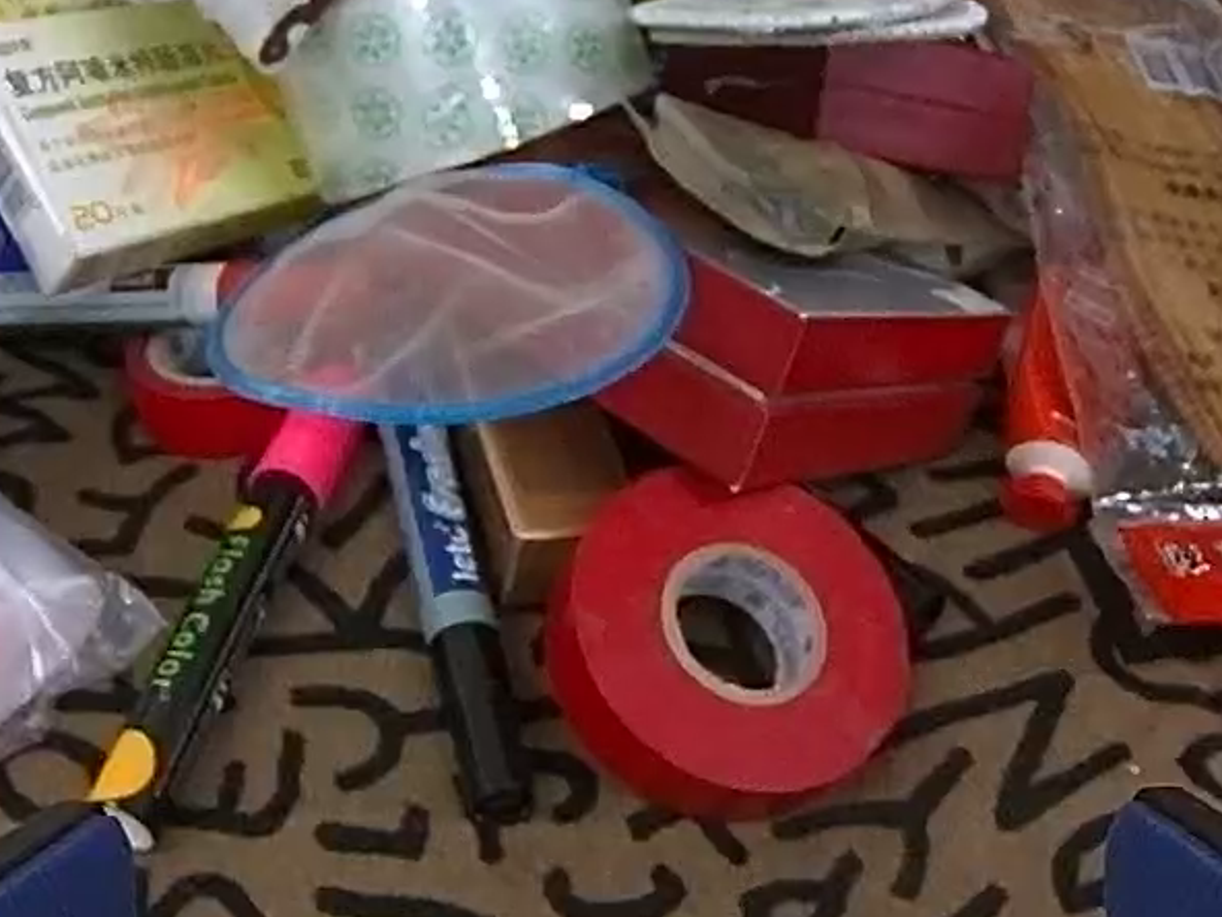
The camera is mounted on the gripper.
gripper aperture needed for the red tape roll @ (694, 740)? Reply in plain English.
About 3.0 inches.
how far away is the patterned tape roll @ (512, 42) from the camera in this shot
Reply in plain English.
About 13.6 inches.
